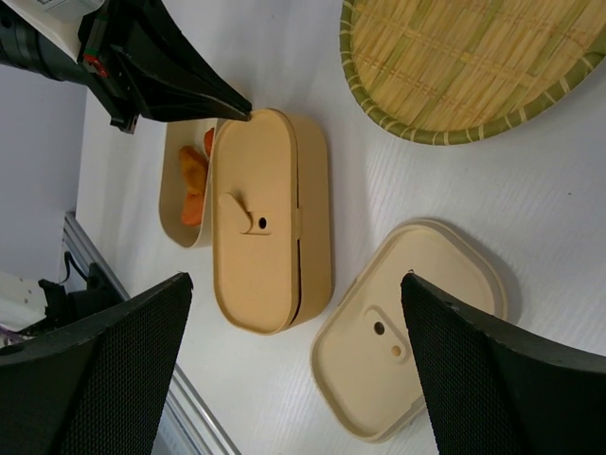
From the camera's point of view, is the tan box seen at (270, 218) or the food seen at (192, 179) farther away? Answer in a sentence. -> In this photo, of the food seen at (192, 179) and the tan box seen at (270, 218), the more distant one is the food.
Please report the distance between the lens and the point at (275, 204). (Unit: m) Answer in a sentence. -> The z-distance from the camera to the point at (275, 204) is 0.304 m.
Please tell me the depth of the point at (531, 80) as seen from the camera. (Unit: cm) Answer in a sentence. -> The point at (531, 80) lies at roughly 20.2 cm from the camera.
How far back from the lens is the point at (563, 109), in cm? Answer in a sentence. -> The camera sees the point at (563, 109) at a depth of 20.5 cm.
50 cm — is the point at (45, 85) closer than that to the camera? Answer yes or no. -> No.
